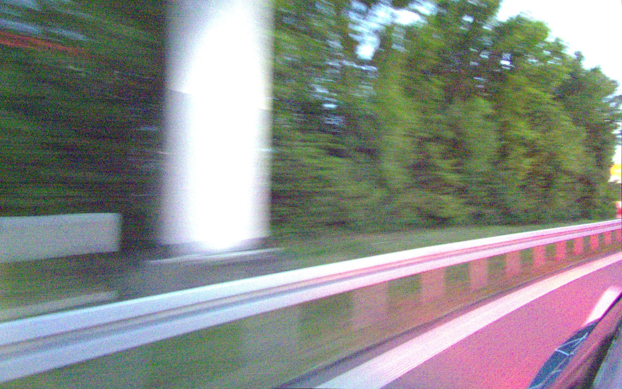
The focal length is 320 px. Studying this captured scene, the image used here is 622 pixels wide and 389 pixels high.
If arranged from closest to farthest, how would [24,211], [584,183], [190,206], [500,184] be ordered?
[190,206] → [24,211] → [500,184] → [584,183]

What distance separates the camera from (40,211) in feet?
17.8

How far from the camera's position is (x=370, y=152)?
401 inches

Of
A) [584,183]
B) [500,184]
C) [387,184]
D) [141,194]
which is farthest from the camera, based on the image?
[584,183]

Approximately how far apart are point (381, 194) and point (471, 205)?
6677 millimetres

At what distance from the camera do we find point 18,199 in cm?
442

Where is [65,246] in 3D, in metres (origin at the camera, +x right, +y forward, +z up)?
(-3.84, 5.11, -0.86)

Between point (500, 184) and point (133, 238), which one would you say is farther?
point (500, 184)

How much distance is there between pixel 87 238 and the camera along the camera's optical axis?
5199 millimetres

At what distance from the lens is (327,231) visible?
8.71 meters

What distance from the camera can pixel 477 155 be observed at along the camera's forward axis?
1341 cm

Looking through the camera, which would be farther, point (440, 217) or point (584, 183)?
point (584, 183)

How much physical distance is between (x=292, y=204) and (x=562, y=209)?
18752 millimetres

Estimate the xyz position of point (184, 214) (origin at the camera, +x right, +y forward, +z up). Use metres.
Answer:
(-1.52, 4.00, -0.28)

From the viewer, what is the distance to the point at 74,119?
487 cm

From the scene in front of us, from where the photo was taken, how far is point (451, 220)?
1189 cm

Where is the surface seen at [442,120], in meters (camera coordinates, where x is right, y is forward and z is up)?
(5.45, 12.91, 2.71)

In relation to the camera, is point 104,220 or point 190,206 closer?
point 190,206

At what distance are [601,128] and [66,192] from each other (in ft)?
105

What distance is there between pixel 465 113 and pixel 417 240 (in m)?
6.88

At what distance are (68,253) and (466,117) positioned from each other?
14131 mm

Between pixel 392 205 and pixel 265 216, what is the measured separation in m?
4.24

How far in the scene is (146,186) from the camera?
5436 millimetres
